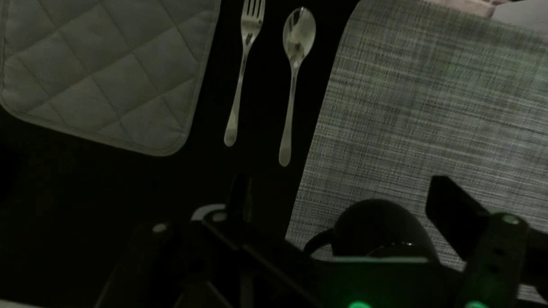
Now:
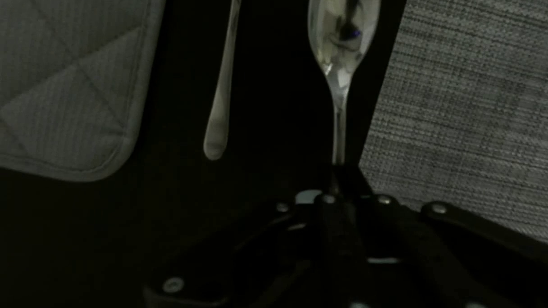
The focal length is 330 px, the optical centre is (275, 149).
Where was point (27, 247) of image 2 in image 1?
[127, 191]
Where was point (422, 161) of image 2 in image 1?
[345, 150]
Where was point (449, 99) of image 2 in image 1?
[358, 116]
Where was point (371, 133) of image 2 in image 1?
[315, 133]
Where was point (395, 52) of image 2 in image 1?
[327, 90]
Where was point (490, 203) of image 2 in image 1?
[385, 174]
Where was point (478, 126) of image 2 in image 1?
[375, 131]
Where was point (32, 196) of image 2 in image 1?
[132, 163]
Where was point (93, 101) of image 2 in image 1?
[168, 114]
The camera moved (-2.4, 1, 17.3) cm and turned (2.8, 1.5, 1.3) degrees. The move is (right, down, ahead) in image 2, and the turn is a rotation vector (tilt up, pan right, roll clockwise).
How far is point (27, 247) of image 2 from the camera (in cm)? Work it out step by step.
Same point in image 1: (127, 191)
Lens distortion: small
With the camera's turn undone = (127, 191) rotated by (-2.8, -1.5, -1.3) degrees = (116, 212)
Disparity in x = 116 - 27 = 89 px
Pixels from centre = 116 - 275 = -159 px
Depth = (focal length · move right - pixels from centre · move ahead) / disparity = (330 · (-2.4) - (-159) · 17.3) / 89 = (-792 - (-2750.7)) / 89 = 1958.7 / 89 = 22.0 cm
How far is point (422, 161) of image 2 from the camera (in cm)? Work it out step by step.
Same point in image 1: (345, 150)
Lens distortion: small
With the camera's turn undone = (345, 150) rotated by (-2.8, -1.5, -1.3) degrees = (336, 165)
Disparity in x = 336 - 422 = -86 px
Pixels from centre = 336 - 275 = 61 px
Depth = (focal length · move right - pixels from centre · move ahead) / disparity = (330 · (-2.4) - 61 · 17.3) / (-86) = (-792 - 1055.3) / (-86) = -1847.3 / (-86) = 21.5 cm
